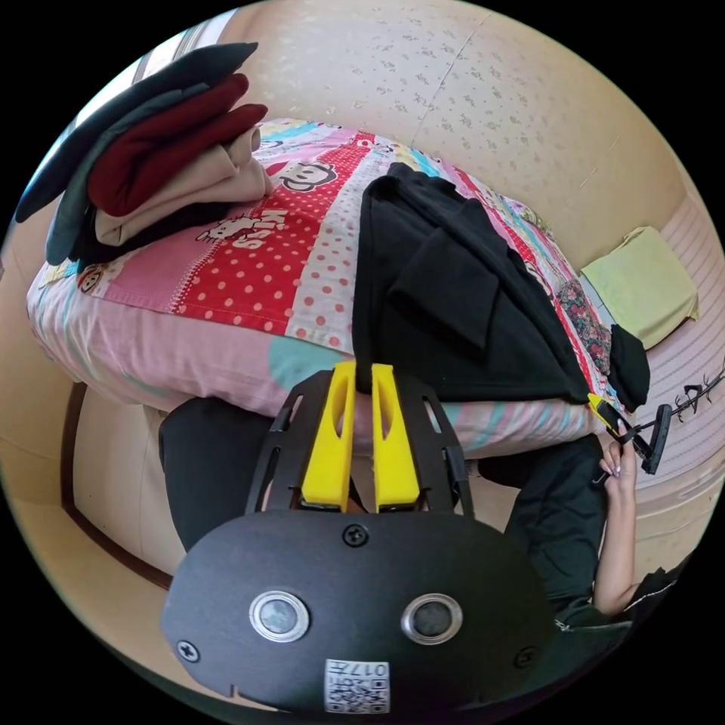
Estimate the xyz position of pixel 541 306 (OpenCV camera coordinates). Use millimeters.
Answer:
(364, -133, 338)

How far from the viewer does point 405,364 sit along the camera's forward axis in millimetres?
186

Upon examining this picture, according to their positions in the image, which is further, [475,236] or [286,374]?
[475,236]

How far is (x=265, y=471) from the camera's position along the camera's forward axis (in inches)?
2.65

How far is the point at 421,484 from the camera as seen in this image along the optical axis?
0.212ft

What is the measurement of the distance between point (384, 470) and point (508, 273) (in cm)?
39.3

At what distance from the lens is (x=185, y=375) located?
14.7 cm

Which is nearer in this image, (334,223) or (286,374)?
(286,374)

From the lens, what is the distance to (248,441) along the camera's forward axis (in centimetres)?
16.0

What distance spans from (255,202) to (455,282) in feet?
1.04

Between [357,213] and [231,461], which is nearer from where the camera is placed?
[231,461]

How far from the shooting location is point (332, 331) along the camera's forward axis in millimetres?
176

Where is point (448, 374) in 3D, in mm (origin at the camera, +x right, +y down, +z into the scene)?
(82, 4, 200)

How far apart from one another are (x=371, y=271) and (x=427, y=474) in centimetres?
18.5

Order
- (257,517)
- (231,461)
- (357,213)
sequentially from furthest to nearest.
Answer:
(357,213) → (231,461) → (257,517)

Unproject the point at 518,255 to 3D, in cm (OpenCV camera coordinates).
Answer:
(37.4, -27.9, 39.2)

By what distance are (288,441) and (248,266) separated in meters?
0.18

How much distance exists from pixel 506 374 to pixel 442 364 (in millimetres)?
95

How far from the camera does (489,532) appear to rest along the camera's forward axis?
0.04 metres

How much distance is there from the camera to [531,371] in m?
0.23

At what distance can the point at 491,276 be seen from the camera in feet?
0.92

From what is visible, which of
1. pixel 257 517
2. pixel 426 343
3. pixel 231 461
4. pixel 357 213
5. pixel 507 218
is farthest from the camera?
pixel 507 218

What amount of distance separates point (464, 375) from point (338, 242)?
20.4 cm
